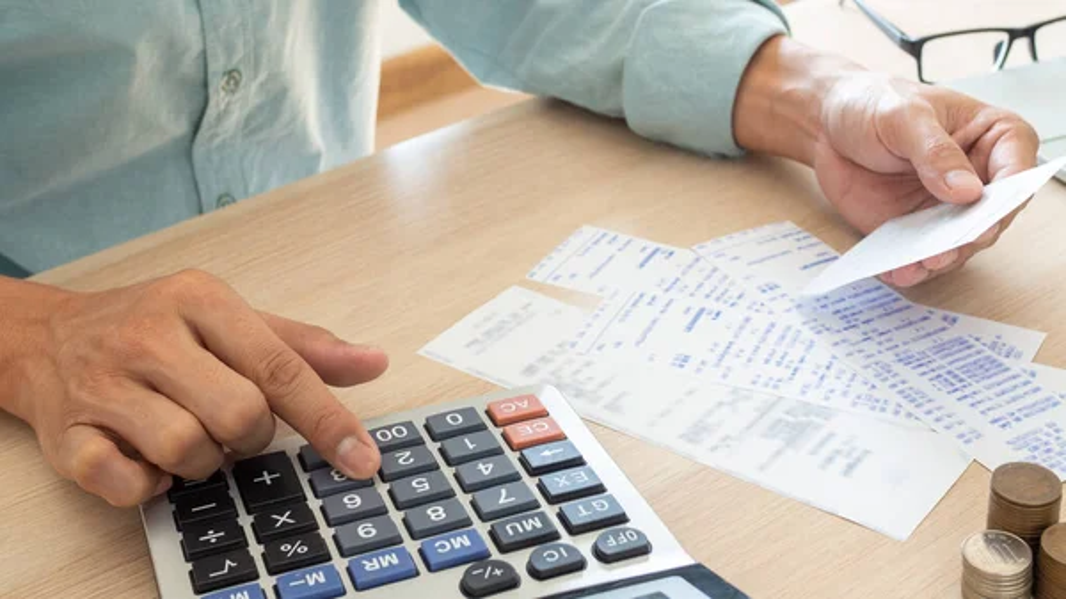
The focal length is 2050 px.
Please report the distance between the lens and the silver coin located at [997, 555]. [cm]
~59.5 cm
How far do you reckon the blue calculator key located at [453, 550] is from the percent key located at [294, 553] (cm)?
~4.7 cm
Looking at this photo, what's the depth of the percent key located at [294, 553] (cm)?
~60.6 cm
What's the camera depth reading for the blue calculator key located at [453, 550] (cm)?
~60.6 cm
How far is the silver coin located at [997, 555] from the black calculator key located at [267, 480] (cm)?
~22.4 cm
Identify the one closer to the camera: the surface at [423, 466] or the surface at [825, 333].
The surface at [423, 466]
